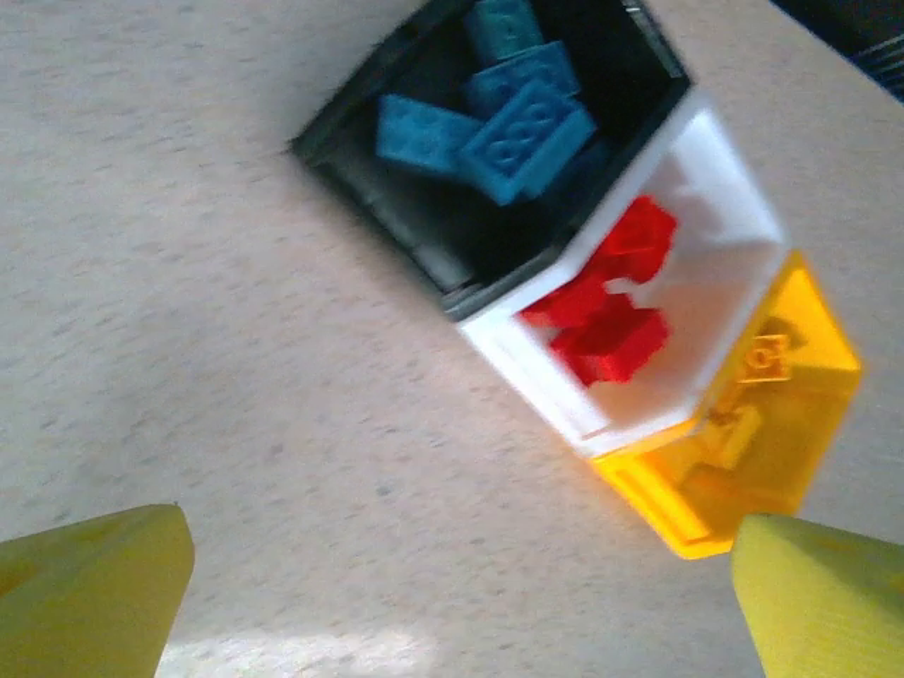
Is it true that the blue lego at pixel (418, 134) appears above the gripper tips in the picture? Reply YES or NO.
YES
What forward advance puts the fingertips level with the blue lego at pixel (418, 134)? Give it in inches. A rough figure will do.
9 in
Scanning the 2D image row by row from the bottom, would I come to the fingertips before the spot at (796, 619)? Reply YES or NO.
NO
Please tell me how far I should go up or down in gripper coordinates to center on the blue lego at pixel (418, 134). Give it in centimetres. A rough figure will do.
up by 4 cm
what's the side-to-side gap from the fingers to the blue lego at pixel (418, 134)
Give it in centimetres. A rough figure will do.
left by 2 cm
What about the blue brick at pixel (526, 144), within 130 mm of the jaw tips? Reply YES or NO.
NO
